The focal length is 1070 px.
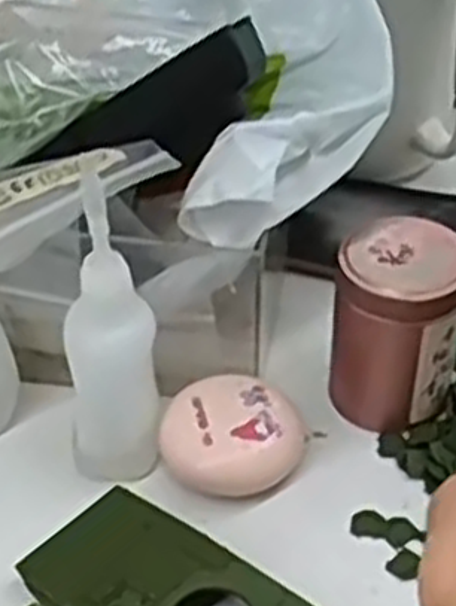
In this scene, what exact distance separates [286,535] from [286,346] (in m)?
0.08

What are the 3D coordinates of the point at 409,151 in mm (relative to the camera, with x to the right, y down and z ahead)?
(82, -68, 492)

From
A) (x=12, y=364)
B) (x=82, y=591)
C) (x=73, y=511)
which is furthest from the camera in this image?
(x=12, y=364)

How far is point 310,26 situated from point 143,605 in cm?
22.3

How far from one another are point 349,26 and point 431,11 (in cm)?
6.3

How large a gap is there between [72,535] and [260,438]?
0.227 feet

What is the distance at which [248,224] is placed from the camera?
0.36 m

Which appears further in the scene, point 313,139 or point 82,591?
point 313,139

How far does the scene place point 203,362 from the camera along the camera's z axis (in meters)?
0.39

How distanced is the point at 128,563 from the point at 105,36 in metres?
0.20

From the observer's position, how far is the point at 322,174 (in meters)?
0.37

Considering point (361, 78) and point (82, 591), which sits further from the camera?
point (361, 78)

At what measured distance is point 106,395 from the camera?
1.158ft

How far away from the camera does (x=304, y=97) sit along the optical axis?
1.319ft

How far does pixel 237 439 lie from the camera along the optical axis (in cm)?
35.3

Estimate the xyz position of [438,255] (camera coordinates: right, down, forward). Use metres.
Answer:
(0.070, -0.016, 0.359)

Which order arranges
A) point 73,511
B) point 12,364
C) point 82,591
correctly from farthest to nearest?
point 12,364 → point 73,511 → point 82,591

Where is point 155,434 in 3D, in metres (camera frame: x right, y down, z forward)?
(-0.025, 0.045, 0.368)

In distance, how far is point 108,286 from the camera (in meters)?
0.34

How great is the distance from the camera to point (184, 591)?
0.31 meters

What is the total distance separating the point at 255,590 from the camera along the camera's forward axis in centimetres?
31.3

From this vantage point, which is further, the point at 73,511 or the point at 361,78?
the point at 361,78

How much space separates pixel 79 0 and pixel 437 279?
0.18 m
